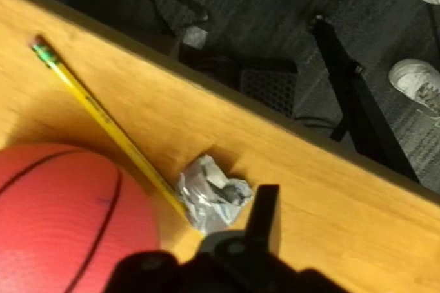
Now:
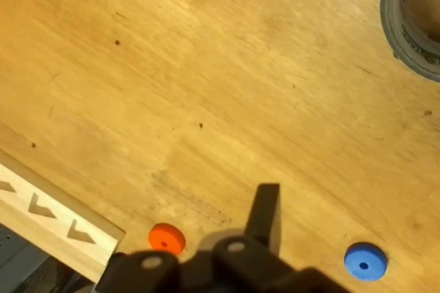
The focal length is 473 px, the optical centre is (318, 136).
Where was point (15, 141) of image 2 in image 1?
out of view
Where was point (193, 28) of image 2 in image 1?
out of view
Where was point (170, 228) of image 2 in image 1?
out of view
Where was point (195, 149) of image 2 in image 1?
out of view
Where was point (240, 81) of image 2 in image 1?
out of view
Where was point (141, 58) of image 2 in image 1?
out of view
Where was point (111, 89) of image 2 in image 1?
out of view
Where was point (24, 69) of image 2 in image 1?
out of view
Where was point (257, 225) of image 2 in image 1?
on the gripper
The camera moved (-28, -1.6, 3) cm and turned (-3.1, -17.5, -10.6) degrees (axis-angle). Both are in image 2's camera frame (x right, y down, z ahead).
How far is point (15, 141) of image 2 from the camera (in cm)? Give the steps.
Same point in image 1: out of view, so can't triangulate
Depth ≈ 47.9 cm
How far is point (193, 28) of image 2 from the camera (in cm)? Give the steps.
Same point in image 1: out of view, so can't triangulate
Depth ≈ 35.6 cm
